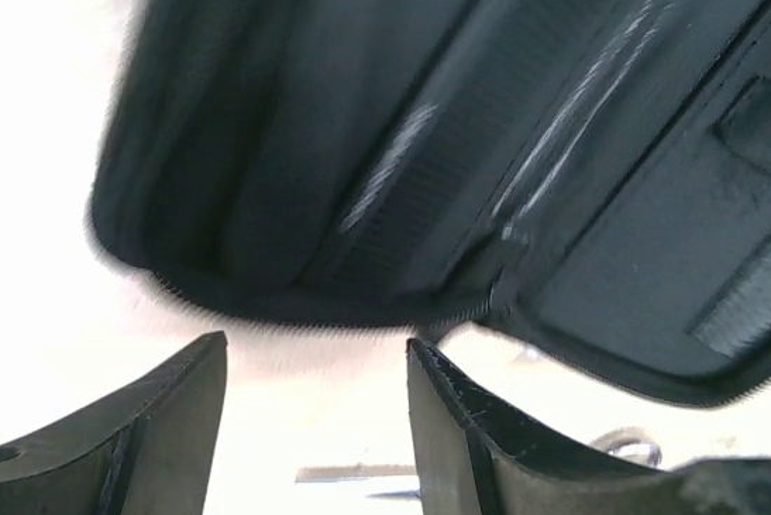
[request] sideways move needed to align with the black case located at (508, 122), in cm? Format: JSON Use signs: + is right.
[reply] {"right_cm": 4.7}
[request] Would the black case located at (508, 122) remain out ahead of the end effector after it moves 1 centimeter forward? Format: JSON
[reply] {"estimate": true}
